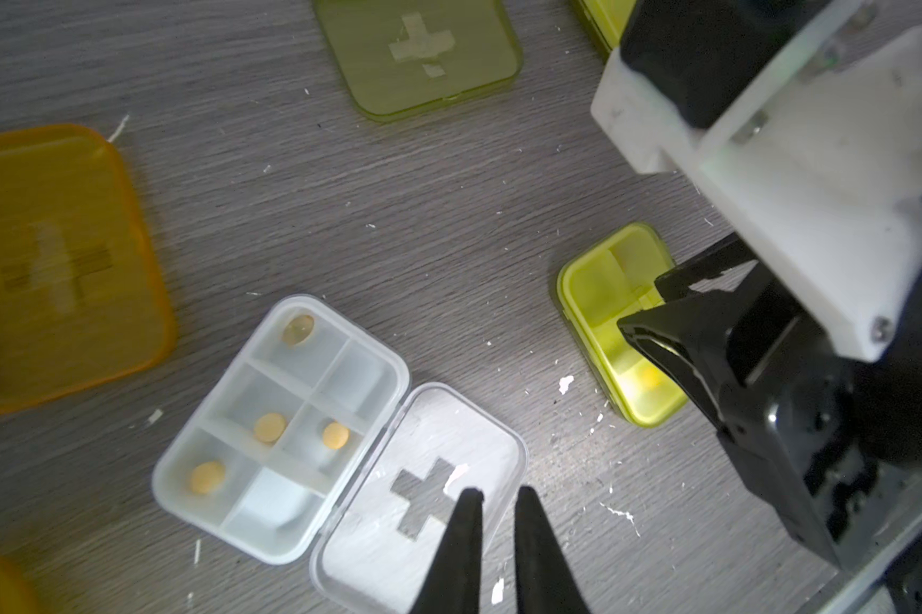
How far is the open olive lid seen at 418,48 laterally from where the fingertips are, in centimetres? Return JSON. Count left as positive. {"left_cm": 3.9}
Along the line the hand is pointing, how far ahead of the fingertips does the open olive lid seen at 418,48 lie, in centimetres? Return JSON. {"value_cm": 17.2}
